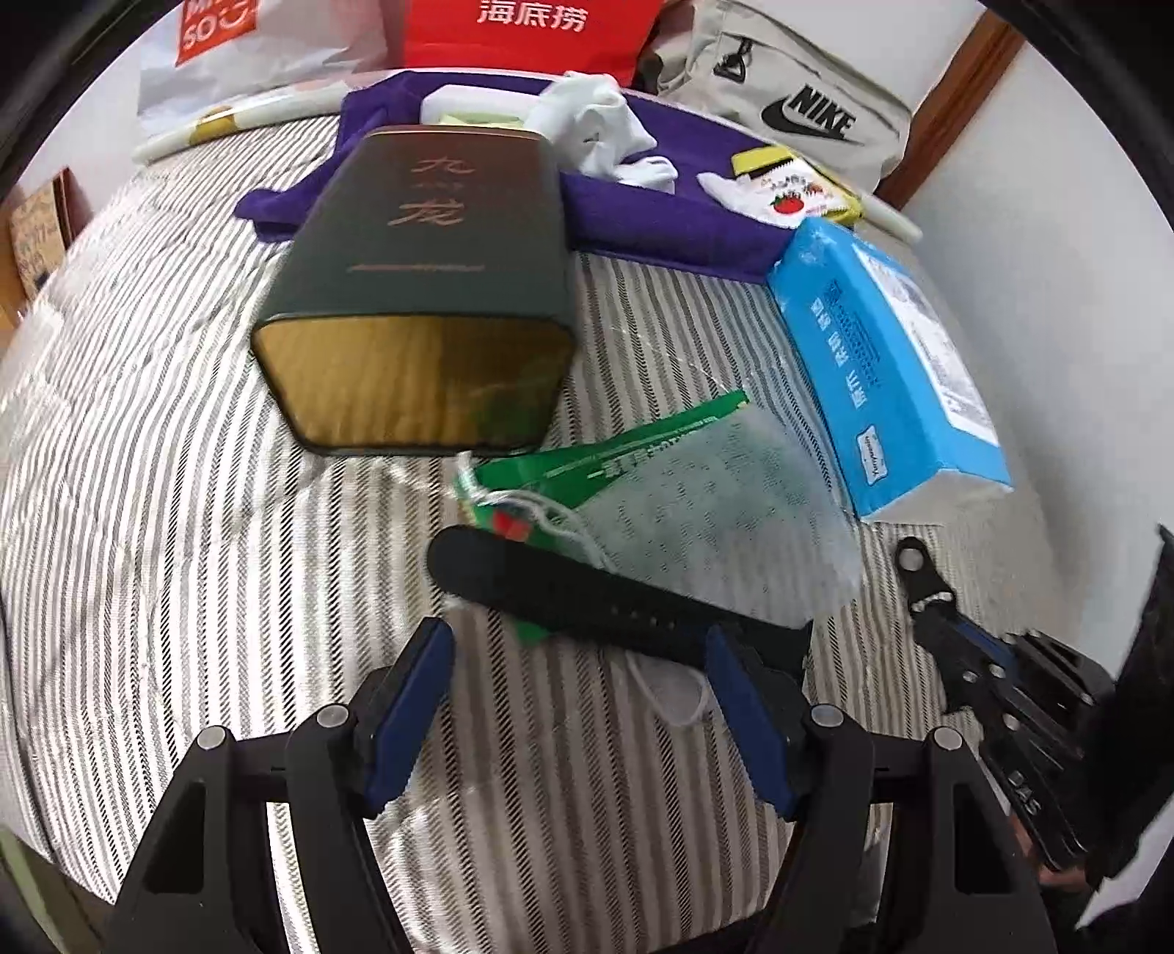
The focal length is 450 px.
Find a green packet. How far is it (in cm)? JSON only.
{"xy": [569, 475], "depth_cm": 14.3}
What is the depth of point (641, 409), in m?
0.17
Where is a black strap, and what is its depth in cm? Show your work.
Position in the image: (523, 581)
Opposite edges: (607, 644), (625, 578)
Span in the image = sqrt((625 - 607)**2 + (644 - 578)**2) = 68 px
True span ~ 2.0 cm
Distance = focal length * true span / span in the image = 450 * 2.0 / 68 = 13.2 cm
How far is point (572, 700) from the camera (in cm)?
12.2
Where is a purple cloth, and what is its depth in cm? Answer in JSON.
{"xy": [682, 230], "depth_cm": 18.7}
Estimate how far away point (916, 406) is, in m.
0.13
